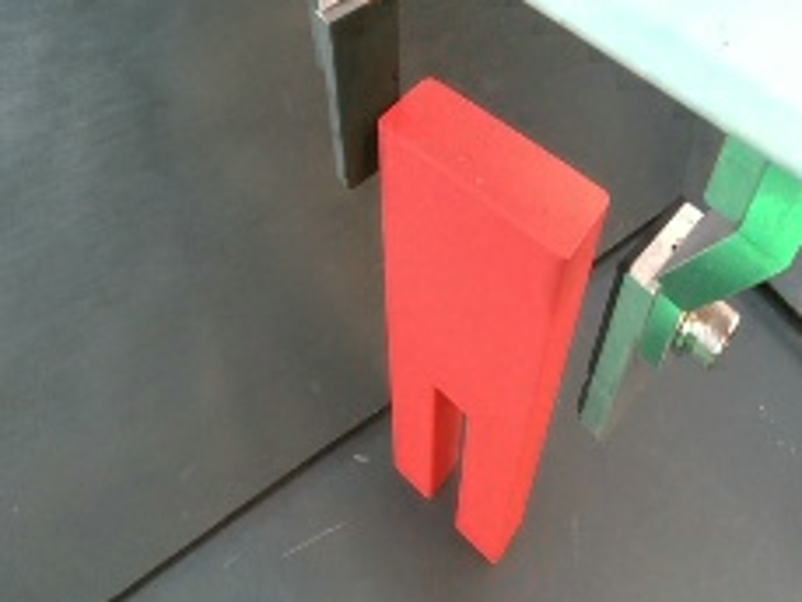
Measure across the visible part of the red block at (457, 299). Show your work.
Physical size ≈ 14.1 cm
Edge pixels: (410, 477), (503, 129)
Size in the image = √((503 - 410)² + (477 - 129)²) = 360 px
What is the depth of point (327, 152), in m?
0.256
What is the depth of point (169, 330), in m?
0.235
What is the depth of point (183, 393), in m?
0.240
